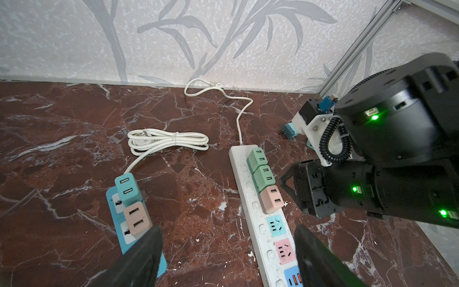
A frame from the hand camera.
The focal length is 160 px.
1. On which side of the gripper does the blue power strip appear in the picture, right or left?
Left.
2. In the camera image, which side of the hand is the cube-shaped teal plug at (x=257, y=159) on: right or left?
Right.
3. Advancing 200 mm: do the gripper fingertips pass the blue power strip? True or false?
True.
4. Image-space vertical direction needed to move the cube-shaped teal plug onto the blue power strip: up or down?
Down.
